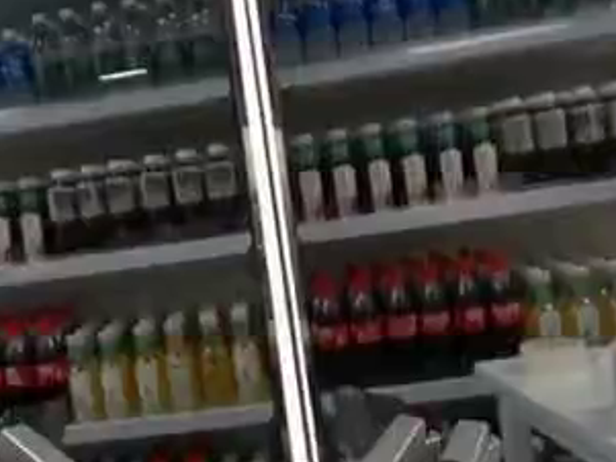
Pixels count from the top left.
What is the depth value of the spot at pixel (555, 23)?
=> 5.1 feet
Which is farther out, the spot at pixel (289, 103) or the spot at pixel (289, 326)?
=> The spot at pixel (289, 103)
Tell me if the spot at pixel (158, 240) is nearer to the camera than 11 feet.
=> Yes
What's the range from the camera to the spot at pixel (183, 225)?
=> 4.9 feet
Please tell me the depth of the spot at pixel (291, 348) as seen from the camera.
=> 4.3 feet
please estimate depth for the spot at pixel (162, 375)
=> 4.6 feet
